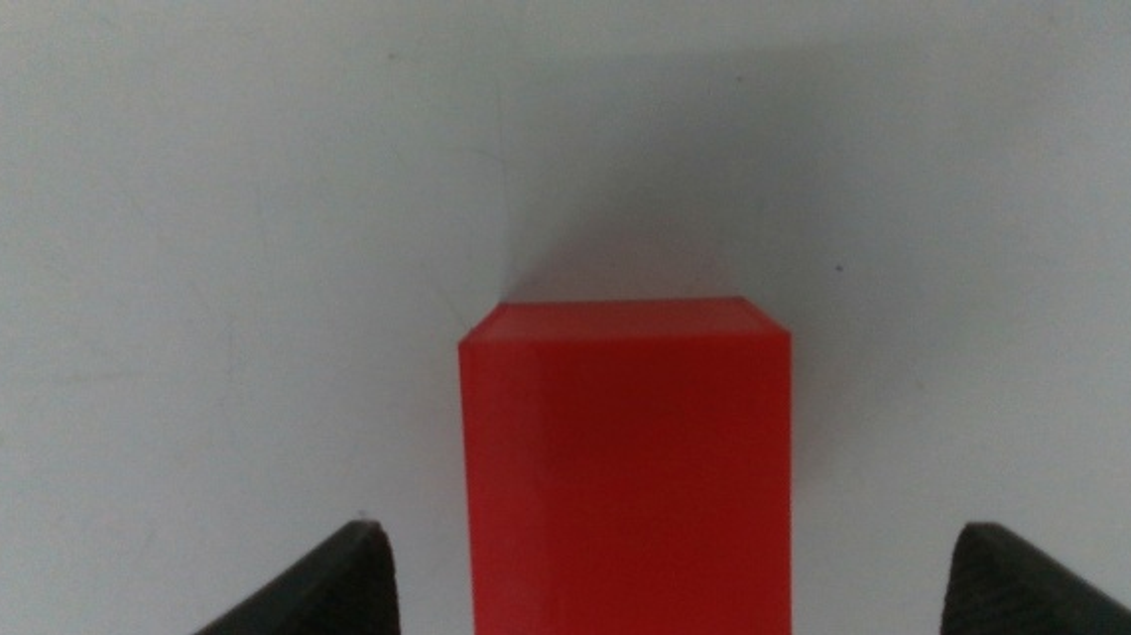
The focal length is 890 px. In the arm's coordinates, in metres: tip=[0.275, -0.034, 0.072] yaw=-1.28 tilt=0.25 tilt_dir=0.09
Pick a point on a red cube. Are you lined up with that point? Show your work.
Red cube: pixel (629, 477)
Going straight down, the gripper lands at: (654, 568)
Gap right in the image ≈ -0.003 m
Gap up in the image ≈ 0.014 m
Image right, in the arm's axes = (cos(yaw), sin(yaw)) = (cos(-1.28), sin(-1.28)) = (0.287, -0.958)
Image up, in the arm's axes = (-sin(yaw), cos(yaw)) = (0.958, 0.287)
Move = gap right × image right + gap up × image up = -0.003 × (0.287, -0.958) + 0.014 × (0.958, 0.287) = (0.013, 0.007) m
Target = tip + move = (0.275, -0.034) + (0.013, 0.007) = (0.288, -0.027) m
Distance to move = √(0.013² + 0.007²) = 0.015 m
Lined up (within 0.02 m)? 0.015 < 0.02, so yes
